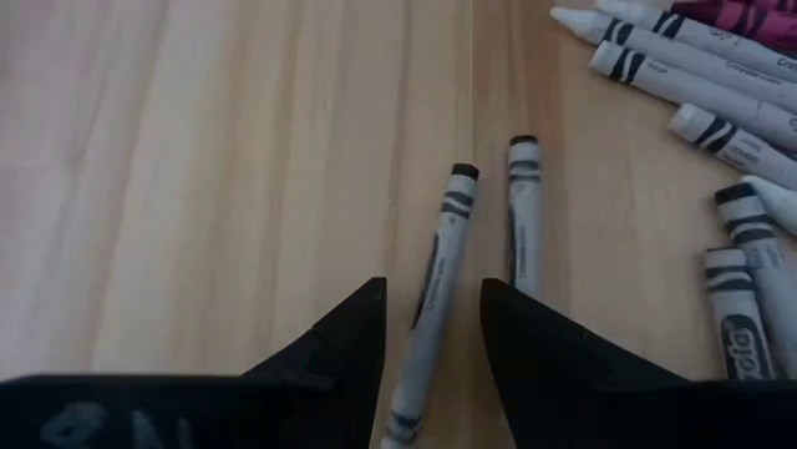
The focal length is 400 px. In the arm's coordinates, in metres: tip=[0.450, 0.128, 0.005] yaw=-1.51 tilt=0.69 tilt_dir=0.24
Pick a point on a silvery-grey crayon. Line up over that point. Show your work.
Silvery-grey crayon: at (407, 403)
Where the gripper would land: (438, 299)
Offset right in the picture ≈ -0.009 m
Offset up in the picture ≈ -0.027 m
Picture right, in the arm's axes = (cos(yaw), sin(yaw)) = (cos(-1.51), sin(-1.51)) = (0.061, -0.998)
Picture up, in the arm's axes = (-sin(yaw), cos(yaw)) = (0.998, 0.061)
Move = offset right × picture right + offset up × picture up = -0.009 × (0.061, -0.998) + (-0.027) × (0.998, 0.061) = (-0.027, 0.007) m
New position = tip + move = (0.450, 0.128) + (-0.027, 0.007) = (0.423, 0.135) m
Length of the move = √((-0.027)² + 0.007²) = 0.028 m
Lined up already (within 0.02 m)? 0.028 ≥ 0.02, so no
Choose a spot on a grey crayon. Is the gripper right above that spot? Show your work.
Grey crayon: at (729, 278)
Where the gripper would land: (438, 299)
Offset right in the picture ≈ 0.073 m
Offset up in the picture ≈ 0.003 m
Picture right, in the arm's axes = (cos(yaw), sin(yaw)) = (cos(-1.51), sin(-1.51)) = (0.061, -0.998)
Picture up, in the arm's axes = (-sin(yaw), cos(yaw)) = (0.998, 0.061)
Move = offset right × picture right + offset up × picture up = 0.073 × (0.061, -0.998) + 0.003 × (0.998, 0.061) = (0.007, -0.073) m
New position = tip + move = (0.450, 0.128) + (0.007, -0.073) = (0.457, 0.055) m
Length of the move = √(0.007² + (-0.073)²) = 0.073 m
Lined up (within 0.02 m)? 0.073 ≥ 0.02, so no
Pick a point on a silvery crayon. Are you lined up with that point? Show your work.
Silvery crayon: at (715, 136)
Where the gripper would land: (438, 299)
Offset right in the picture ≈ 0.078 m
Offset up in the picture ≈ 0.041 m
Picture right, in the arm's axes = (cos(yaw), sin(yaw)) = (cos(-1.51), sin(-1.51)) = (0.061, -0.998)
Picture up, in the arm's axes = (-sin(yaw), cos(yaw)) = (0.998, 0.061)
Move = offset right × picture right + offset up × picture up = 0.078 × (0.061, -0.998) + 0.041 × (0.998, 0.061) = (0.046, -0.075) m
New position = tip + move = (0.450, 0.128) + (0.046, -0.075) = (0.496, 0.053) m
Length of the move = √(0.046² + (-0.075)²) = 0.088 m
Lined up (within 0.02 m)? 0.088 ≥ 0.02, so no
